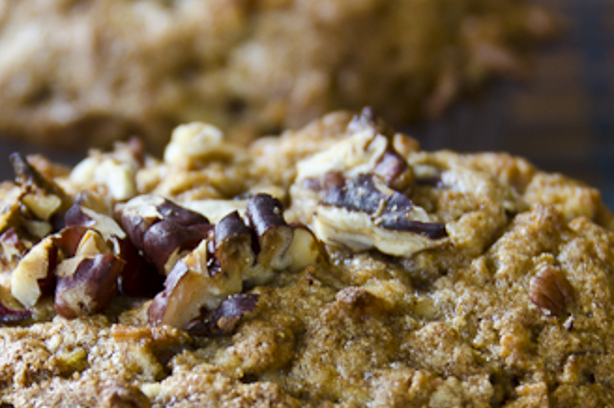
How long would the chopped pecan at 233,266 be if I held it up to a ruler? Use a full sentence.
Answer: End to end, the chopped pecan at 233,266 spans about 1.7 cm.
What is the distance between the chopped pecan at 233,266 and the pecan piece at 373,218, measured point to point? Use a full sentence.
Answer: The distance separating the chopped pecan at 233,266 and the pecan piece at 373,218 is roughly 1.6 cm.
